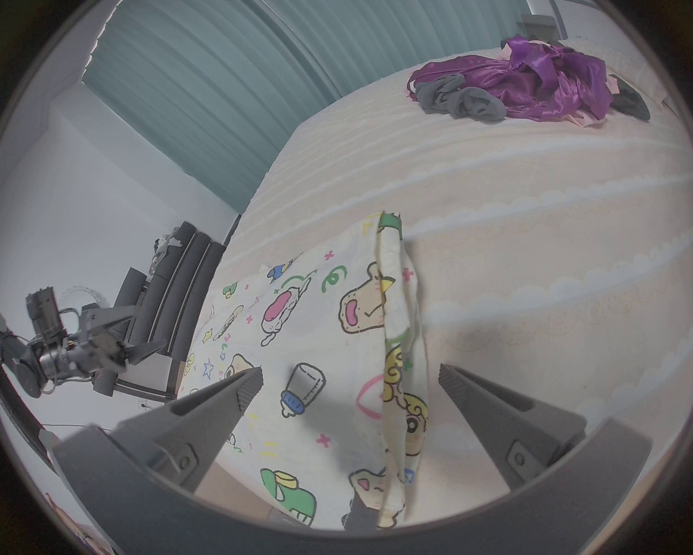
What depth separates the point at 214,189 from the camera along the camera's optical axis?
1643mm

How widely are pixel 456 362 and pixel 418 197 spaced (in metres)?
0.151

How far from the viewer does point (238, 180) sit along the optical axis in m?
1.610

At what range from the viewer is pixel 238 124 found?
1133 mm

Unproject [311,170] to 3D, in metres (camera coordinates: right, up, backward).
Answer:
(-0.075, 0.231, -0.364)

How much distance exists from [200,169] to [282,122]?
99.5 cm

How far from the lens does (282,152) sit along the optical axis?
0.710 metres

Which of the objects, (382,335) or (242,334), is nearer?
(382,335)

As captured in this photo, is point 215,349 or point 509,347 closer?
point 509,347

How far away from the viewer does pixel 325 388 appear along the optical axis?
8.9 cm

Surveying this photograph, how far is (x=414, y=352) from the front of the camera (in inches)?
4.26

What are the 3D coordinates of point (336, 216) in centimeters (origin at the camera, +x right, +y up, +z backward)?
(-1.2, 7.7, -22.6)

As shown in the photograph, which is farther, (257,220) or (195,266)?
(195,266)

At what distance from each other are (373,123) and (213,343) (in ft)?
1.575

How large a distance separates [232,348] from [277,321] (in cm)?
6.0

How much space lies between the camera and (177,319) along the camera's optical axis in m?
1.176

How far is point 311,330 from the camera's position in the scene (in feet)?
0.355

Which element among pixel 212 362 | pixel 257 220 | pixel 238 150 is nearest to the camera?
pixel 212 362

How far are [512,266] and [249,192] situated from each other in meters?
2.217

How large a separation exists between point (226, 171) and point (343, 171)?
191.2 cm

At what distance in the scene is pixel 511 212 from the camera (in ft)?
0.369

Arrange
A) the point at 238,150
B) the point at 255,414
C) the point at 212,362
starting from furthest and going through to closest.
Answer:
1. the point at 238,150
2. the point at 212,362
3. the point at 255,414

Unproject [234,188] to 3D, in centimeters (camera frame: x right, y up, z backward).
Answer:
(-118.1, 95.2, -167.8)
